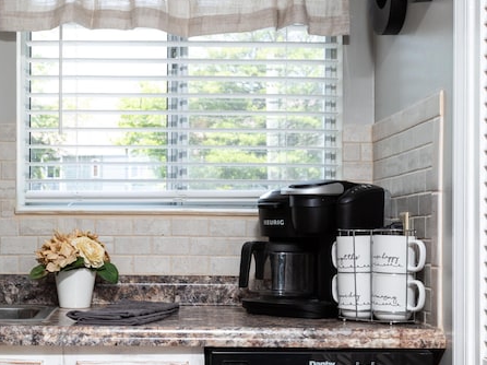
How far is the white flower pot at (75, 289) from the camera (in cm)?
229.7
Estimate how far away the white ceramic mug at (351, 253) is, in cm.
200.4
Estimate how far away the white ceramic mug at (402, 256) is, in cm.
193.8
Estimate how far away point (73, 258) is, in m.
2.260
